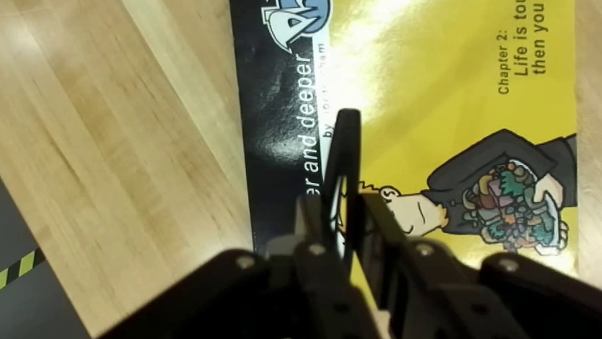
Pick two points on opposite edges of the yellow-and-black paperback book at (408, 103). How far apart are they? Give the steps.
Real size ≈ 19.1 cm
Endpoints: (240, 107), (575, 101)
Size in the image = sqrt((575 - 240)^2 + (107 - 101)^2) = 335 px
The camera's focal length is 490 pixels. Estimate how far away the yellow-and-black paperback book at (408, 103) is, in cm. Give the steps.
Depth = focal length * real size / size in the image = 490 * 19.1 / 335 = 27.9 cm
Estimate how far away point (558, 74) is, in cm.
26.8
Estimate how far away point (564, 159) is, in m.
0.27
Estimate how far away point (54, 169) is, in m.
0.40
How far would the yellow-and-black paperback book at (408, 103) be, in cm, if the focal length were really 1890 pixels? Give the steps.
Depth = focal length * real size / size in the image = 1890 * 19.1 / 335 = 107.8 cm
